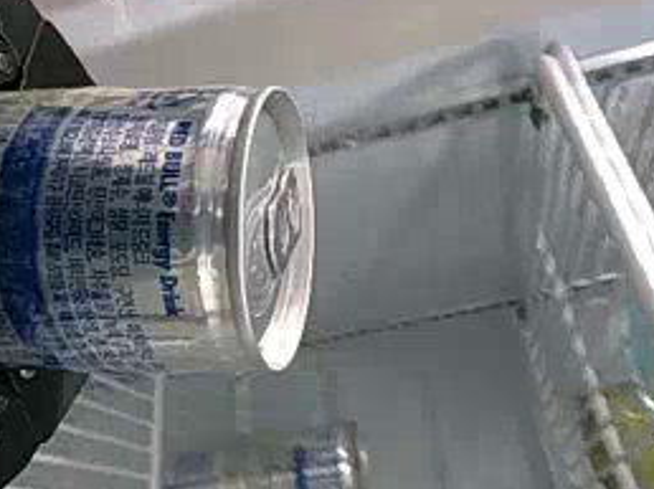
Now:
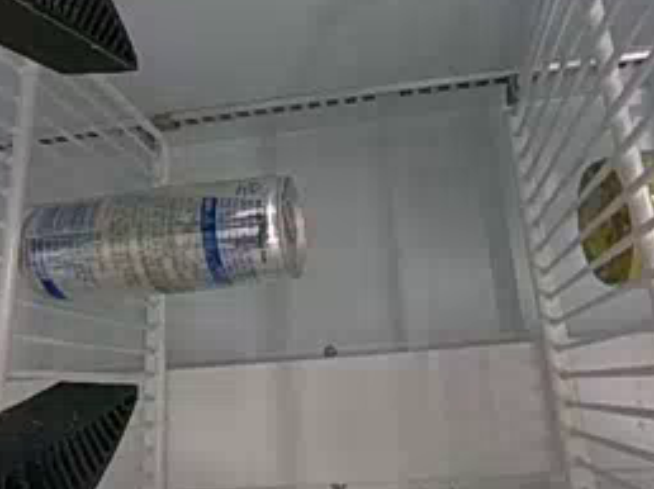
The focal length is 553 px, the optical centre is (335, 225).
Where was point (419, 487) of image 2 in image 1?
out of view
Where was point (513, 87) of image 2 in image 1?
[521, 309]
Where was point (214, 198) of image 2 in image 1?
[301, 448]
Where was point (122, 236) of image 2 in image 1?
[234, 479]
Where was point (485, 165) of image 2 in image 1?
[510, 370]
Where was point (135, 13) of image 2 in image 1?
hidden
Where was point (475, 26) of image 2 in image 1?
[481, 275]
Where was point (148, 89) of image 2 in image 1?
hidden
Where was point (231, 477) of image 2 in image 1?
out of view
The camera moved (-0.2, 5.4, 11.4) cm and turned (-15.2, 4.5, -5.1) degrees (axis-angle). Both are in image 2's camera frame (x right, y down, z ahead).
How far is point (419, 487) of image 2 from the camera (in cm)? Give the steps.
Match in image 1: out of view, so can't triangulate
Depth: about 36.3 cm
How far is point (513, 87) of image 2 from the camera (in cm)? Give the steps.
Match in image 1: (521, 309)
Lens distortion: small
Corrected for the turn = (521, 309) rotated by (15.2, -4.5, 5.1) degrees = (471, 175)
Disparity in y = 175 - 87 = 88 px
Pixels from centre = 175 - 225 = -50 px
Depth = (focal length * move down - pixels from centre * move ahead) / disparity = (553 * 5.4 - (-50) * 11.4) / 88 = (2986.2 - (-570)) / 88 = 3556.2 / 88 = 40.4 cm
